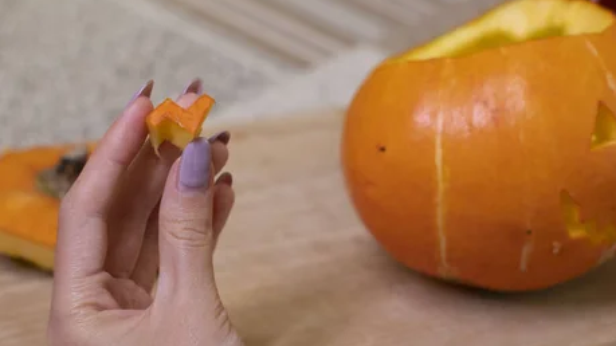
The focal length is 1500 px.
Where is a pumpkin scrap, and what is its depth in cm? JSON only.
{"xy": [177, 122], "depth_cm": 65.6}
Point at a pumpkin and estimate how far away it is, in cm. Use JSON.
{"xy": [510, 146], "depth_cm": 68.8}
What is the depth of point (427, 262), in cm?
72.4
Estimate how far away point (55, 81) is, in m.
0.961
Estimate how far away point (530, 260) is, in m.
0.707
